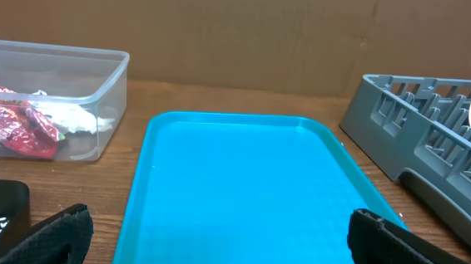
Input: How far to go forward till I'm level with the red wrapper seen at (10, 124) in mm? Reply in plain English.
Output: 204 millimetres.
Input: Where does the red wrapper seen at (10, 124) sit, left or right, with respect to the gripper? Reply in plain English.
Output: That's left.
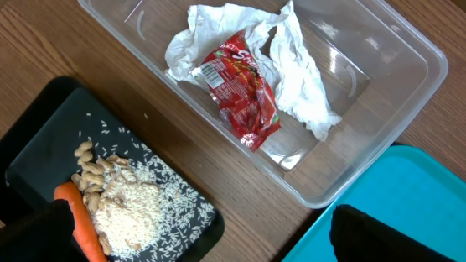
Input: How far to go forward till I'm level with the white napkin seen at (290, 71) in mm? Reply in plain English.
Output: 237 millimetres.
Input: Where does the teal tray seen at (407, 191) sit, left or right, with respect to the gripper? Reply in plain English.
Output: That's right.
